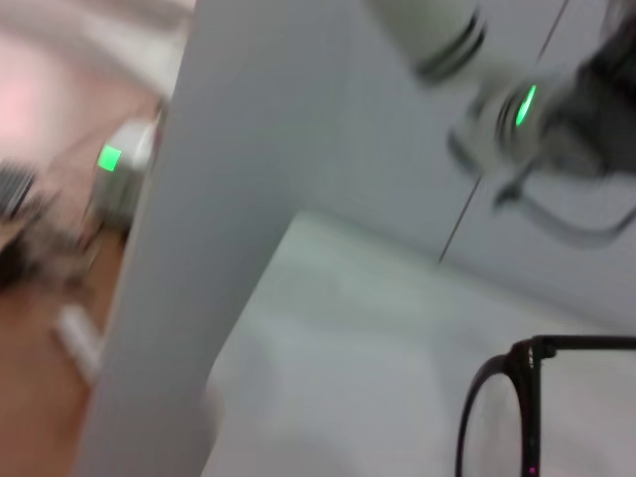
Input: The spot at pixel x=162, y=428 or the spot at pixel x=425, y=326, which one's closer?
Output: The spot at pixel x=425, y=326
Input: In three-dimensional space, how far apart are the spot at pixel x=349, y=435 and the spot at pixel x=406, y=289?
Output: ~24.9 centimeters
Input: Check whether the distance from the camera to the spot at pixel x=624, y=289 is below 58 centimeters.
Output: No
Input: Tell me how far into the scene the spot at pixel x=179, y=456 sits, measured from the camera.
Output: ~90.7 centimeters
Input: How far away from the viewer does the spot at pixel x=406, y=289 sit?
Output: ~64.3 centimeters
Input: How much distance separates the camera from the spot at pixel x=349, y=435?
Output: ~41.8 centimeters
